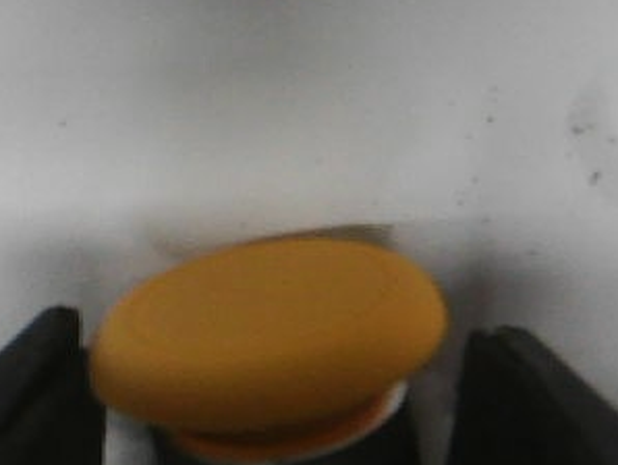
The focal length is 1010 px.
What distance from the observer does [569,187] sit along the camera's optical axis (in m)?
0.13

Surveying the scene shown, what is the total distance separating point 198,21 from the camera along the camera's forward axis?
0.12 metres

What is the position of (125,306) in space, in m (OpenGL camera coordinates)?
(-0.019, -0.008, -0.108)

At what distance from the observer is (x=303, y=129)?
4.87 inches

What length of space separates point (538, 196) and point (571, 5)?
24mm

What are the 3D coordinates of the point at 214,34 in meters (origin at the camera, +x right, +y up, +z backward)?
(-0.011, 0.024, -0.120)

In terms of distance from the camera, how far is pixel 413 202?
0.13m

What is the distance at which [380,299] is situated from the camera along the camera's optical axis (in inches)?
4.25

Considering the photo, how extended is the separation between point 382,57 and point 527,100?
0.062 ft

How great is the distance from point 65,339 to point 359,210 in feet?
0.13

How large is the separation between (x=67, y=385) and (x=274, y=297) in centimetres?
2.4

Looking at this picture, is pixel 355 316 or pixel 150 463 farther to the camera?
pixel 150 463

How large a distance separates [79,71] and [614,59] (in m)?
0.07

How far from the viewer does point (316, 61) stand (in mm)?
122

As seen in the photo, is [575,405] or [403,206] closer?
[575,405]

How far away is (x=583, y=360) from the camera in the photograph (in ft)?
0.44

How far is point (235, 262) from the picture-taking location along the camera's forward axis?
0.379 ft

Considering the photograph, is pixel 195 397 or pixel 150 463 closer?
pixel 195 397

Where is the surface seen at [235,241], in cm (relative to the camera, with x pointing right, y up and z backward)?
(-0.9, -0.1, -12.6)

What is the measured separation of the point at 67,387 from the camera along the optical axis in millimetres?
109
